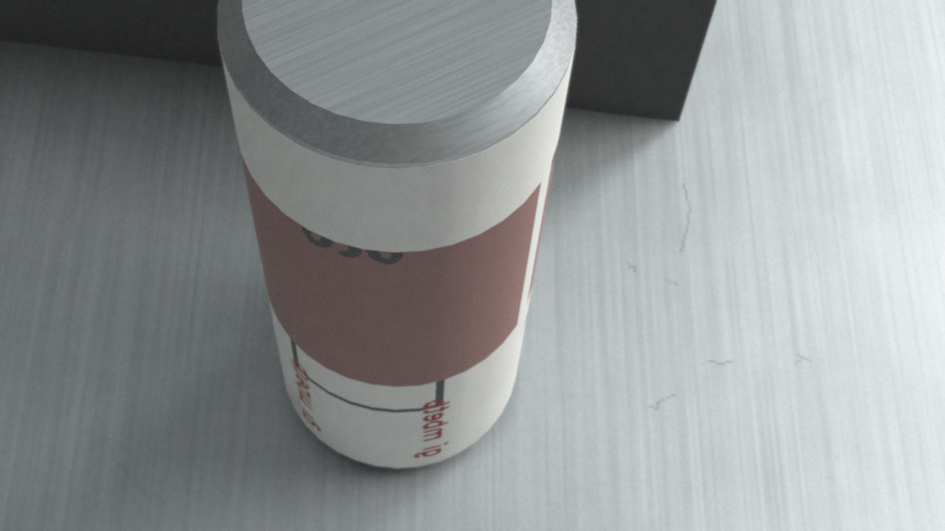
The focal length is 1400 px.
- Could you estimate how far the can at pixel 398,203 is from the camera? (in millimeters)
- 203 millimeters
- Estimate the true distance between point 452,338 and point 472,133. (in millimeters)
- 63 millimeters
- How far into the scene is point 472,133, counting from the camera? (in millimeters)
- 194 millimeters
